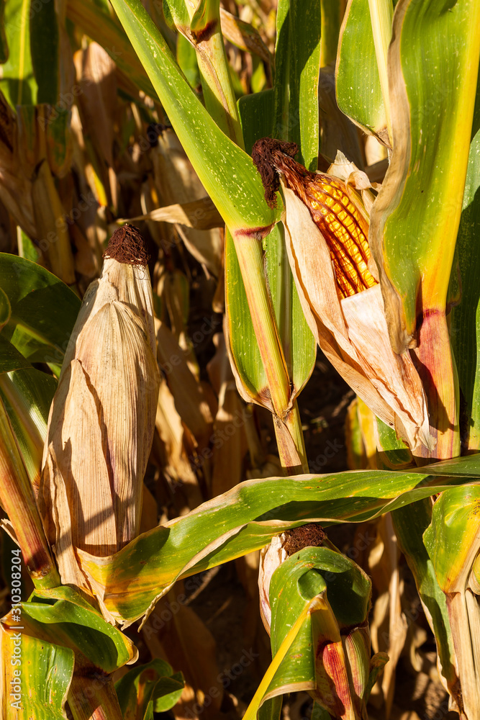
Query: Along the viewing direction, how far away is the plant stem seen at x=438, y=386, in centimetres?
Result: It's about 45.1cm away.
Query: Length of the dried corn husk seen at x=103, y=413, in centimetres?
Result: My estimate is 22.8cm.
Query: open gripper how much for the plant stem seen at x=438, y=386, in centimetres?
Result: About 2.0cm across.
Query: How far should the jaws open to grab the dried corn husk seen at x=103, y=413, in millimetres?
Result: Close to 63mm.
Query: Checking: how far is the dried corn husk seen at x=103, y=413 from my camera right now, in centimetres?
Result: Estimated at 46.4cm.
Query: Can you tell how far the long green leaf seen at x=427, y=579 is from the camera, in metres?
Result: Looks like 0.560m.
